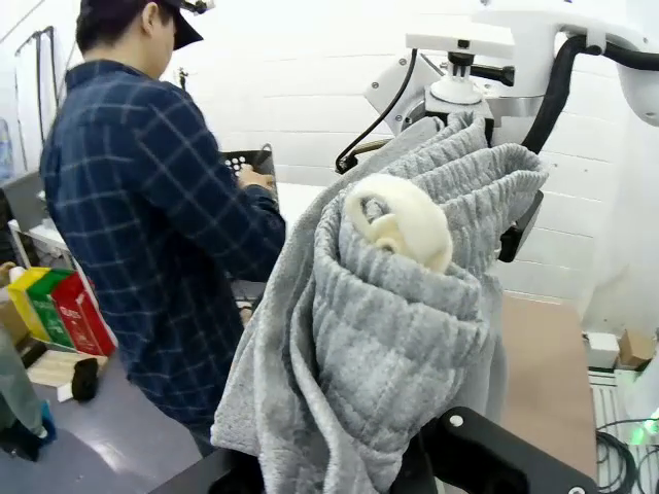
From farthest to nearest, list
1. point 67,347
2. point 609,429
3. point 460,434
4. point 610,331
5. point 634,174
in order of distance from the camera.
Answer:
point 67,347 > point 610,331 > point 634,174 > point 609,429 > point 460,434

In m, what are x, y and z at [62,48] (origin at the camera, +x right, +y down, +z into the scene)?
(-2.167, -1.645, 2.138)

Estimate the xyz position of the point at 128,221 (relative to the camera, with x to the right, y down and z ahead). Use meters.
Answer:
(-0.267, -0.039, 0.446)

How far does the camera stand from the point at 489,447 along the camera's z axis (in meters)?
0.083

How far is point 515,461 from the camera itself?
0.075 meters

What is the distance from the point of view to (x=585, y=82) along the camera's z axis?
1.212 metres

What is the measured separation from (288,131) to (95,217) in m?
1.577

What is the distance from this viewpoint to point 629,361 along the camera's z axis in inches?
47.88

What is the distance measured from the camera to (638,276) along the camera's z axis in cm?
139.2

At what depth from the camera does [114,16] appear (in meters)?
0.428

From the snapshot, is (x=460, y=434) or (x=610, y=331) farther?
(x=610, y=331)

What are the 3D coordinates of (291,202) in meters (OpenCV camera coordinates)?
(-0.141, -0.187, 1.414)

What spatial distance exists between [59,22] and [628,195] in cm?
397.3

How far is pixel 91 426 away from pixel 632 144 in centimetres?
284.6

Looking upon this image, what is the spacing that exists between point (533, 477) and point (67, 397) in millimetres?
2207

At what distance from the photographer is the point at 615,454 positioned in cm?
53.0

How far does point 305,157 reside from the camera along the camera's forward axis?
6.298 ft

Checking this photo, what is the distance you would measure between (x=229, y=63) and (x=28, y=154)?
2769 mm

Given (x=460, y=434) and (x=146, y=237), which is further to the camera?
(x=146, y=237)

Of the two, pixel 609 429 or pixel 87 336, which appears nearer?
pixel 609 429

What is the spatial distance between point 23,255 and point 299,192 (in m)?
2.333

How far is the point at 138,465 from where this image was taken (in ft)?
4.198

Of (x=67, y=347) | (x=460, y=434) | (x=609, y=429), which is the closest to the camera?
(x=460, y=434)
